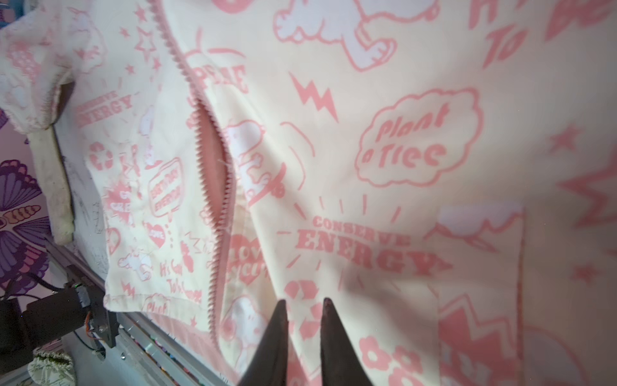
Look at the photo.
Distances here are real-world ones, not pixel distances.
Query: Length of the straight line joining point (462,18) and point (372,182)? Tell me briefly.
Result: ~2.3 in
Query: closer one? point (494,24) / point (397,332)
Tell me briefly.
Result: point (494,24)
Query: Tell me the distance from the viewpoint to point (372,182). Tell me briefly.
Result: About 3.8 in.
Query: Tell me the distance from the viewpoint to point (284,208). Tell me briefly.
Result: 4.8 in or so.
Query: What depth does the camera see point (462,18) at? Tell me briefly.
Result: About 2.8 in.
